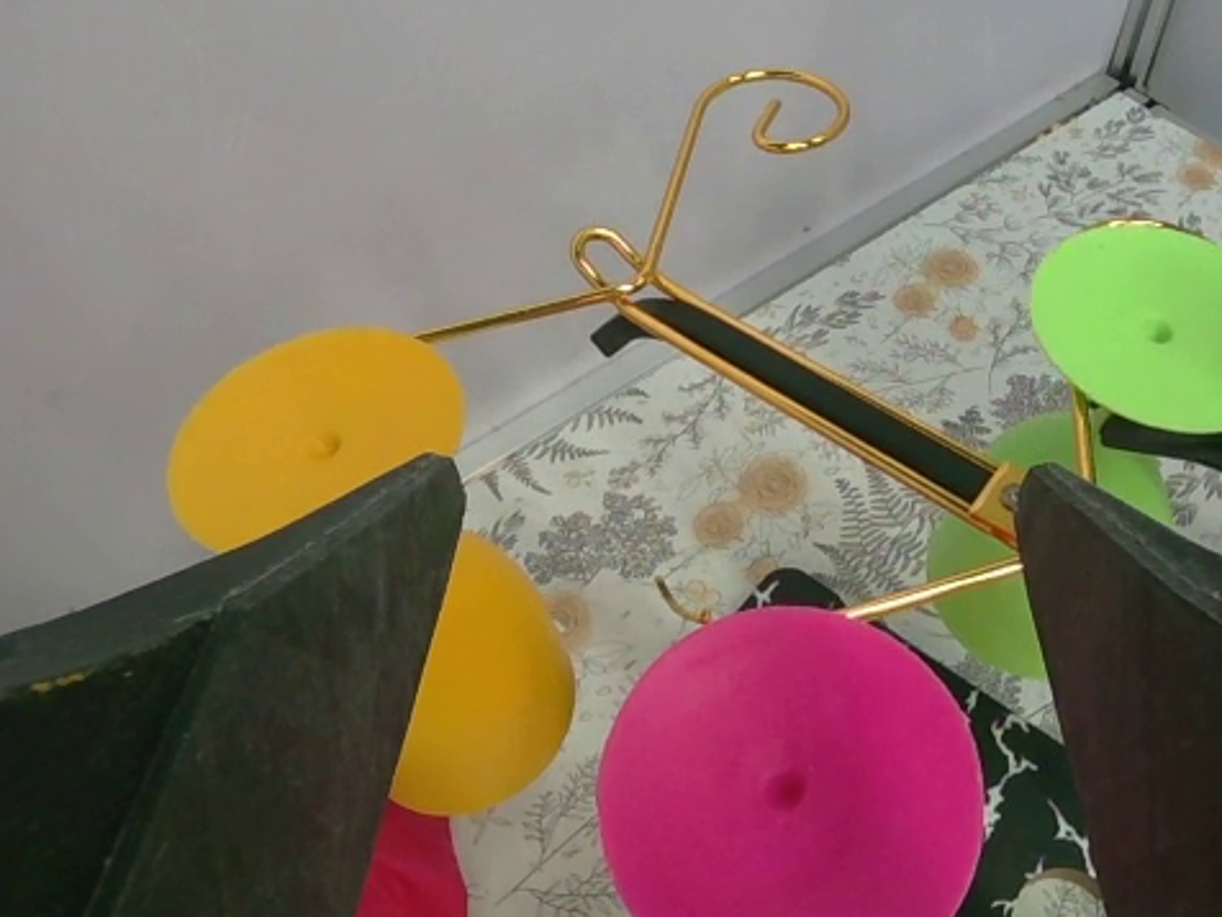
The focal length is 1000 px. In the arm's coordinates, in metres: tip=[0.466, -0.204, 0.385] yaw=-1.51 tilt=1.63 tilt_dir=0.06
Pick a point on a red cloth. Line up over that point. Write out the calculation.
Red cloth: at (417, 908)
Spot straight below the gripper: (731, 698)
Error right in the image: about -0.139 m
Error up in the image: about 0.032 m (measured parallel to the ground, though from here the point appears below the landing spot)
Image right, in the arm's axes = (cos(yaw), sin(yaw)) = (cos(-1.51), sin(-1.51)) = (0.061, -0.998)
Image up, in the arm's axes = (-sin(yaw), cos(yaw)) = (0.998, 0.061)
Move = error right * image right + error up * image up = -0.139 * (0.061, -0.998) + 0.032 * (0.998, 0.061) = (0.023, 0.141) m
Goal = tip + move = (0.466, -0.204) + (0.023, 0.141) = (0.489, -0.063) m
Distance to move = sqrt(0.023^2 + 0.141^2) = 0.143 m
Already lined up (within 0.02 m)? 0.143 >= 0.02, so no
